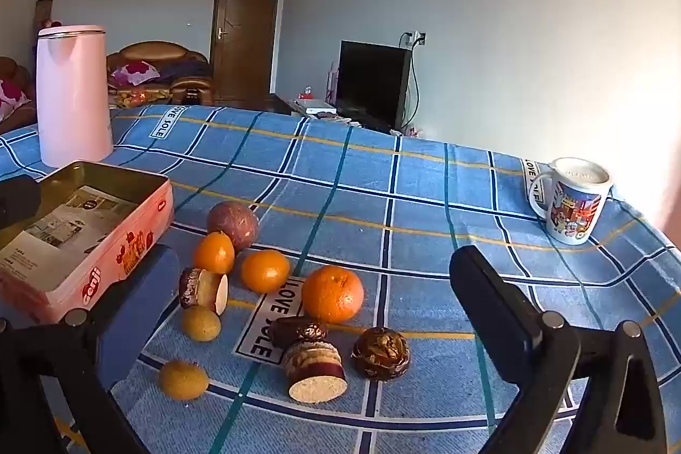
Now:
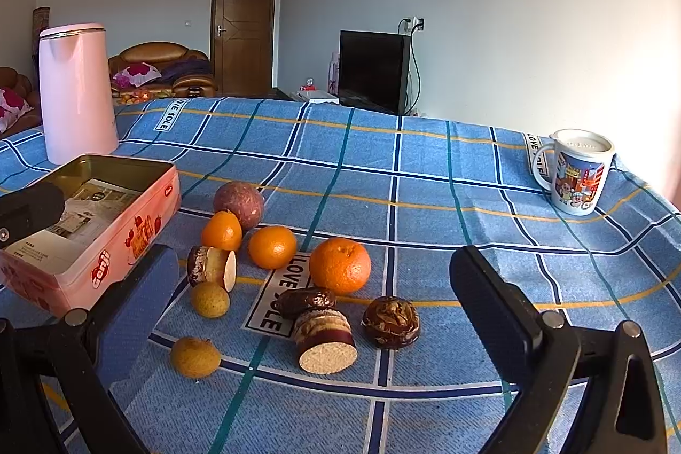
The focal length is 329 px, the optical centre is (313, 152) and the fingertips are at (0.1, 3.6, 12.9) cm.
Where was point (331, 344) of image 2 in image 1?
[321, 377]
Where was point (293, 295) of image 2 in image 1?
[285, 325]
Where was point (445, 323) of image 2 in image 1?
[435, 355]
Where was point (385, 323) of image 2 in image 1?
[375, 355]
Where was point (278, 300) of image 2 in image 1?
[269, 327]
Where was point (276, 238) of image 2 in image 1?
[270, 263]
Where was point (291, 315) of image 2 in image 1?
[282, 344]
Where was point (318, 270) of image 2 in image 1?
[310, 299]
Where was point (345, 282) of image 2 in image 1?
[337, 311]
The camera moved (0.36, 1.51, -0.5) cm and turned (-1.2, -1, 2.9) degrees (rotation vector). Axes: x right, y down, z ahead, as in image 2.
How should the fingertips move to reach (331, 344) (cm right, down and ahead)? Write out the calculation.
Same point in image 1: (321, 377)
Lens distortion: too large to triangulate
Depth by eye ≈ 15.5 cm
Right of the camera ≈ 1.0 cm
Down from the camera ≈ 10.3 cm
Offset = (right, down, depth) − fingertips = (1.0, 10.3, 15.5) − (0.1, 3.6, 12.9) = (0.9, 6.7, 2.6) cm
Is that point where the fingertips would close? no
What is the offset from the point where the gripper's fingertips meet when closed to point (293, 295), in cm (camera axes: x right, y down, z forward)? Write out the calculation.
Same point in image 1: (285, 325)
Lens distortion: too large to triangulate
Depth by eye ≈ 19.9 cm
Right of the camera ≈ -1.3 cm
Down from the camera ≈ 9.3 cm
Offset = (right, down, depth) − fingertips = (-1.3, 9.3, 19.9) − (0.1, 3.6, 12.9) = (-1.4, 5.7, 7.0) cm
Is that point where the fingertips would close? no
